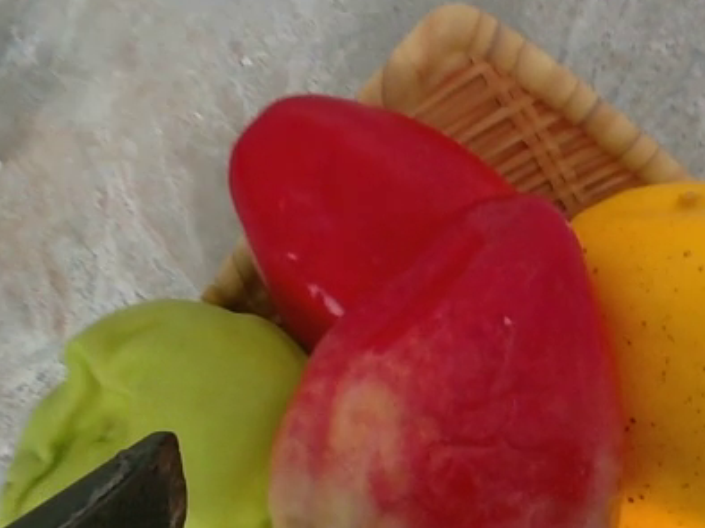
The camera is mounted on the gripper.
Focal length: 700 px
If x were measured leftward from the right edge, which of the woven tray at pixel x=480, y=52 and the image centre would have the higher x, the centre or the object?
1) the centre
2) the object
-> 1)
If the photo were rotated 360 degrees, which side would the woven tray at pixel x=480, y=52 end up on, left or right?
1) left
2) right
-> 2)
